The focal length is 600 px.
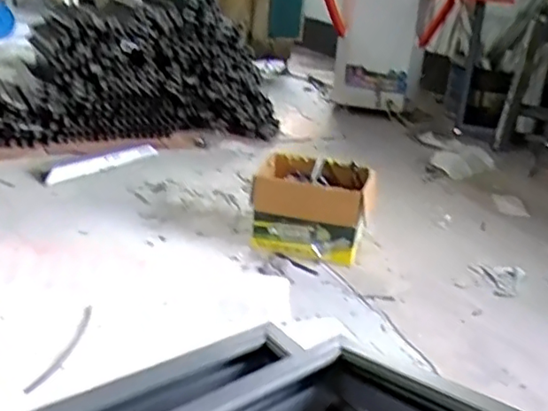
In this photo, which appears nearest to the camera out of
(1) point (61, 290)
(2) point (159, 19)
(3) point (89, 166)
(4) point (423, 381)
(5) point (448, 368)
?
(4) point (423, 381)

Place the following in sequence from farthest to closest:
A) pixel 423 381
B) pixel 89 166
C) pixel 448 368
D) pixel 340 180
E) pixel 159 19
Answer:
1. pixel 159 19
2. pixel 89 166
3. pixel 340 180
4. pixel 448 368
5. pixel 423 381

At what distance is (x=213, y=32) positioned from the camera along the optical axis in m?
2.72

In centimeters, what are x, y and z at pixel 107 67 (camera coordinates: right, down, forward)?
(-71.1, -59.0, 260.1)

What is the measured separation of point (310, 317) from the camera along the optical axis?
157.6 cm

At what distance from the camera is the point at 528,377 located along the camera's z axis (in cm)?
135.3

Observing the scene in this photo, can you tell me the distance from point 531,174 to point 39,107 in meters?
2.13

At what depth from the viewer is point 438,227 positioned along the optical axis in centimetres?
207.4

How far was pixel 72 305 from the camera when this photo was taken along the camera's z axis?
4.929 ft

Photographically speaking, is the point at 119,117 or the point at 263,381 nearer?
the point at 263,381

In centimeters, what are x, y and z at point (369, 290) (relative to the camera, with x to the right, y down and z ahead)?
(28.2, 25.2, 174.2)

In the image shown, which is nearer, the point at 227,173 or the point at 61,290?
the point at 61,290

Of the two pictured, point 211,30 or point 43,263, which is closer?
point 43,263

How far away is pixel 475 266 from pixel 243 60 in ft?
5.11

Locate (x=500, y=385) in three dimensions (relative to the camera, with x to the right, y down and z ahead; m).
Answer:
(0.525, 0.417, 1.353)

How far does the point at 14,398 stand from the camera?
1.19 m

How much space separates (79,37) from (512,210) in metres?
1.88

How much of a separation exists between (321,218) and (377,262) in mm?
236

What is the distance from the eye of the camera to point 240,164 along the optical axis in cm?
257.4

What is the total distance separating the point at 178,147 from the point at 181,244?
1027 millimetres

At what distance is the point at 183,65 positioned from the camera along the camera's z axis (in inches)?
107.92

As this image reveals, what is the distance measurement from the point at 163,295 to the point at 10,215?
70.0cm

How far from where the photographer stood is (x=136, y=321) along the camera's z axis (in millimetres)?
1500
